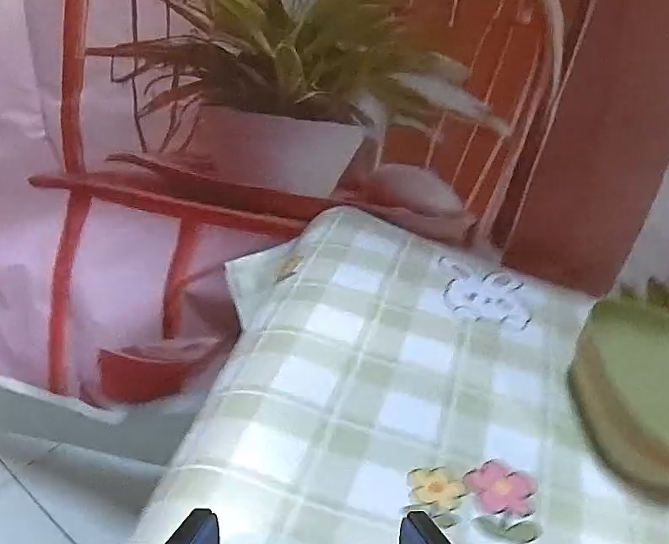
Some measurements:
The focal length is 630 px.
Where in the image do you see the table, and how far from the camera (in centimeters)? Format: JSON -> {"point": [369, 345], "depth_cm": 40.3}
